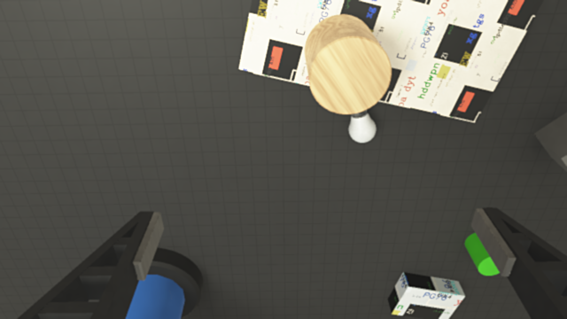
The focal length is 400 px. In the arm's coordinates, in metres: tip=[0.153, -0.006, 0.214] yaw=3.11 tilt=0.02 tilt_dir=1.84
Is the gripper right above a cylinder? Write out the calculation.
Cylinder: at (345, 65)
Spot straight below the gripper: (296, 48)
Error right in the picture ≈ 0.024 m
Error up in the picture ≈ 0.006 m (measured in the arm's xy plane; from this camera angle, the point appears below the landing spot)
Picture right, in the arm's axes = (cos(yaw), sin(yaw)) = (cos(3.11), sin(3.11)) = (-1.000, 0.032)
Picture up, in the arm's axes = (-sin(yaw), cos(yaw)) = (-0.032, -1.000)
Move = error right * picture right + error up * picture up = 0.024 * (-1.000, 0.032) + 0.006 * (-0.032, -1.000) = (-0.024, -0.005) m
Goal = tip + move = (0.153, -0.006) + (-0.024, -0.005) = (0.129, -0.011) m
Length of the move = sqrt((-0.024)^2 + (-0.005)^2) = 0.025 m
Lined up (within 0.02 m)? 0.025 >= 0.02, so no
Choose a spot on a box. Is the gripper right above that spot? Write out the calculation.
Box: at (425, 297)
Spot straight below the gripper: (296, 48)
Error right in the picture ≈ 0.131 m
Error up in the picture ≈ -0.255 m
Picture right, in the arm's axes = (cos(yaw), sin(yaw)) = (cos(3.11), sin(3.11)) = (-1.000, 0.032)
Picture up, in the arm's axes = (-sin(yaw), cos(yaw)) = (-0.032, -1.000)
Move = error right * picture right + error up * picture up = 0.131 * (-1.000, 0.032) + (-0.255) * (-0.032, -1.000) = (-0.123, 0.259) m
Goal = tip + move = (0.153, -0.006) + (-0.123, 0.259) = (0.030, 0.253) m
Length of the move = sqrt((-0.123)^2 + 0.259^2) = 0.287 m
Lined up (within 0.02 m)? 0.287 >= 0.02, so no
